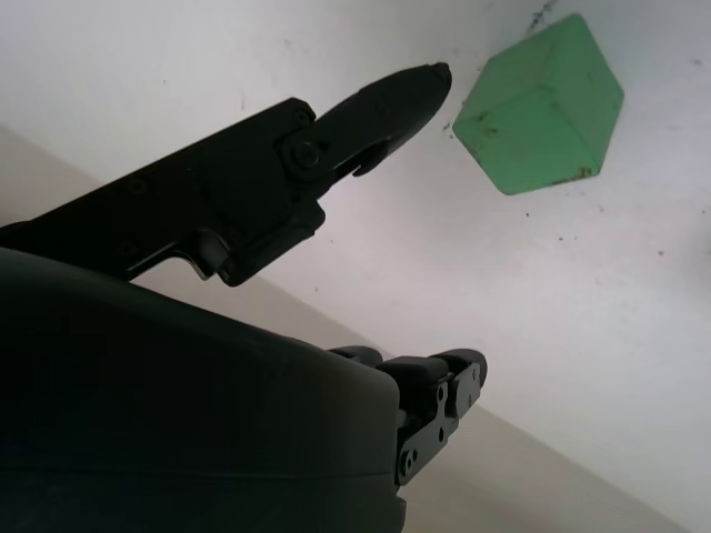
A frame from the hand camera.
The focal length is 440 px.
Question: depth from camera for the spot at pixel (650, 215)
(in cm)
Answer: 24.7

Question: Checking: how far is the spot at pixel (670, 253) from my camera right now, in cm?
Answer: 26.3

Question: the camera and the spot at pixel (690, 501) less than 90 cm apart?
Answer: yep

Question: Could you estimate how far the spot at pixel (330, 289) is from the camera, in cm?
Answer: 61.4

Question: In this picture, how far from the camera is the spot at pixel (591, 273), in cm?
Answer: 31.6

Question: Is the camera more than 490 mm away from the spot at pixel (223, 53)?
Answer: nope

